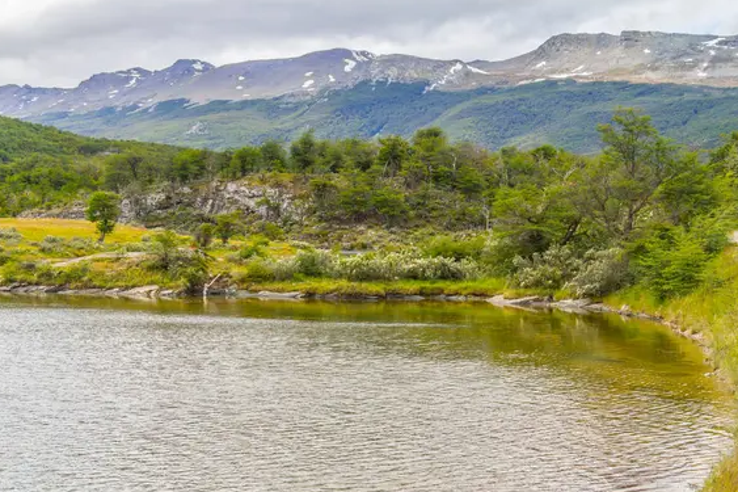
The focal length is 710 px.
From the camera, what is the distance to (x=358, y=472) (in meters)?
21.9

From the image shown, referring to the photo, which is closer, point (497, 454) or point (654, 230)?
point (497, 454)

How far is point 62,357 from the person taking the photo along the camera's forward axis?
41141 millimetres

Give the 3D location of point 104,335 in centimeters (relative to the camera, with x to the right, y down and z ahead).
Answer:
(-1889, 636, 5041)

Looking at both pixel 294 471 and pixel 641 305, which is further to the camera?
pixel 641 305

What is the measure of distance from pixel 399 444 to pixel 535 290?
5476 cm

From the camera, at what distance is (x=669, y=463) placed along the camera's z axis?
22.8 metres

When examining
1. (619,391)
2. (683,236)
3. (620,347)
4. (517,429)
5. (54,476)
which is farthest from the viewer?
(683,236)

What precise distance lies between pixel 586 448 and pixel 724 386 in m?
13.1

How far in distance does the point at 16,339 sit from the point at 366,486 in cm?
3582

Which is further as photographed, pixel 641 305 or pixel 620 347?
pixel 641 305

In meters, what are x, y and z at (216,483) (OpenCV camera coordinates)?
(-4.51, 7.04, 20.96)

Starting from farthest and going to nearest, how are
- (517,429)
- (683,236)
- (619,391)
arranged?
(683,236) → (619,391) → (517,429)

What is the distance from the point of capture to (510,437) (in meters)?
25.7

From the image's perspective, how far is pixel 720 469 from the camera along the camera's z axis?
19.2 metres

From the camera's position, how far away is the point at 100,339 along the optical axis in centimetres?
4857

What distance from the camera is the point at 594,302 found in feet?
235

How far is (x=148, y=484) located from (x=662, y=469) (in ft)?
51.8

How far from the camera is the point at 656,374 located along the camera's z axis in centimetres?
3735

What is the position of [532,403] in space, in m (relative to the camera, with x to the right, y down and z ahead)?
(7.12, 6.84, 30.88)

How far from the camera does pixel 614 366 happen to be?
130 ft

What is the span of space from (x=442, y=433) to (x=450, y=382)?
9.16m

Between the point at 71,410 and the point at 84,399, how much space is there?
6.24 feet
